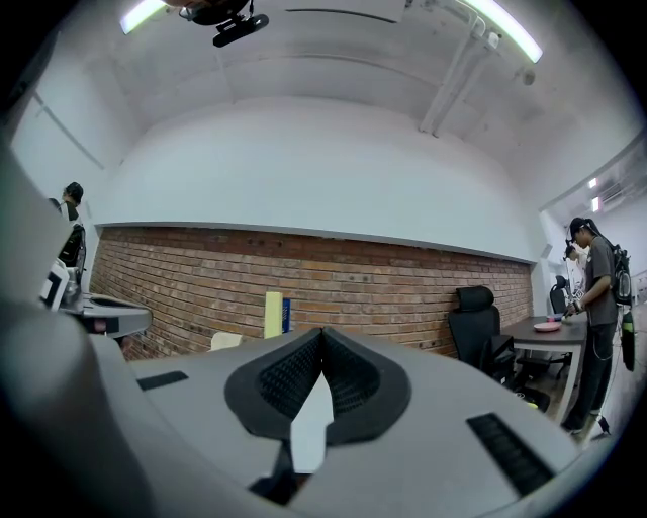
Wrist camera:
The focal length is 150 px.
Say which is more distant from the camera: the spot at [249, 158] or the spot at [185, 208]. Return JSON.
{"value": "spot at [249, 158]"}
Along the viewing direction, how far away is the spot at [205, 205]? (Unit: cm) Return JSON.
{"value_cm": 76.8}
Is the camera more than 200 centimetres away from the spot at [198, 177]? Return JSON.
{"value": false}
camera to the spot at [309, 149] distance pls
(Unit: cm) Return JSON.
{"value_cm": 94.3}
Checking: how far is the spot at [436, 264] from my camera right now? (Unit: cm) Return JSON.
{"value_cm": 94.2}
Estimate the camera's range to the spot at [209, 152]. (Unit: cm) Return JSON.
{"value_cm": 88.4}
